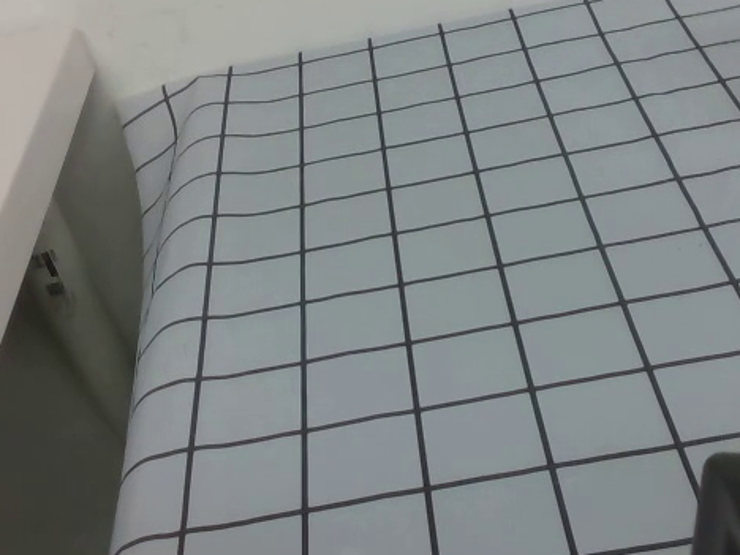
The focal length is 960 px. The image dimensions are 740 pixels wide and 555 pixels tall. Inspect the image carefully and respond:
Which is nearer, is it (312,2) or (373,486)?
(373,486)

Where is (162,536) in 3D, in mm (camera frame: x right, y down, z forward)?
(-82, 103, 388)

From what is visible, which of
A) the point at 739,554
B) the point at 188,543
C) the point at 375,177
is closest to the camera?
the point at 739,554

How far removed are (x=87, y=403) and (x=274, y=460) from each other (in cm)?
45.5

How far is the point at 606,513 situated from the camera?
0.356 meters

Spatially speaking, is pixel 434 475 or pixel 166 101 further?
pixel 166 101

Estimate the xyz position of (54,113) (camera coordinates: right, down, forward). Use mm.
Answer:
(-193, -101, 602)

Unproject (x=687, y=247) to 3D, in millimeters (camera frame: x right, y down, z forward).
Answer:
(151, -14, 455)

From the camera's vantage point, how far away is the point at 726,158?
50.1 centimetres

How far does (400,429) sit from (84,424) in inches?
19.73

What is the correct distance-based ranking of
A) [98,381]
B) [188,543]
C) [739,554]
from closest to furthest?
[739,554] < [188,543] < [98,381]

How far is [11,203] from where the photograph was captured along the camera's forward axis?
518 millimetres

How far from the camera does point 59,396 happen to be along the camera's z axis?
2.652 ft

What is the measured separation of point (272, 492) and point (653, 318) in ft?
0.598

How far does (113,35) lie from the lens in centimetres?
68.3

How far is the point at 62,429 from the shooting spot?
2.734 ft

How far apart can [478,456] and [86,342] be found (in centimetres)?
46.4

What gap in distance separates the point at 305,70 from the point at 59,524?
500 millimetres

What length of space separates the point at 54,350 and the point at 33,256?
10.0 cm

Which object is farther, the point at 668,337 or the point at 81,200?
the point at 81,200

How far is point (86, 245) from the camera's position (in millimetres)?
769

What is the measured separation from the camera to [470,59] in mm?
639

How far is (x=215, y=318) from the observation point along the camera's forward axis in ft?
1.593
